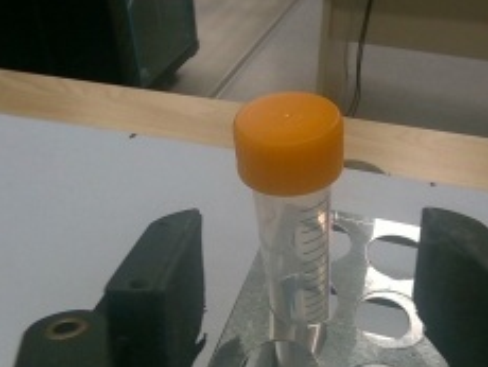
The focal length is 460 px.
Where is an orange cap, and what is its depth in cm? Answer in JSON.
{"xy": [289, 124], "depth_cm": 8.6}
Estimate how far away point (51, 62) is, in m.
1.267
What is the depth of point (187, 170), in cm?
29.0
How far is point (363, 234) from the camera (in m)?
0.141
